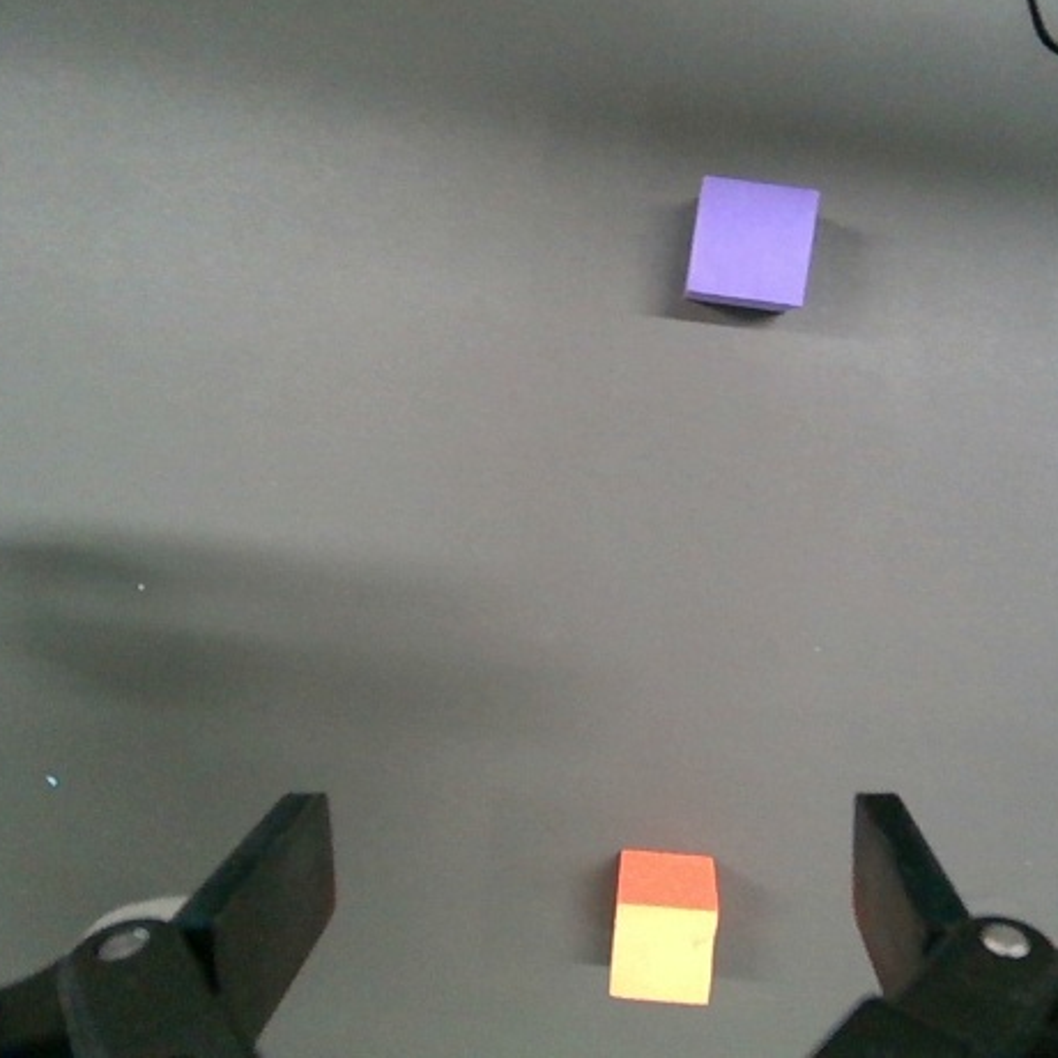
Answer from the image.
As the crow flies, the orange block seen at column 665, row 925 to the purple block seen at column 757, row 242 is 392 mm.
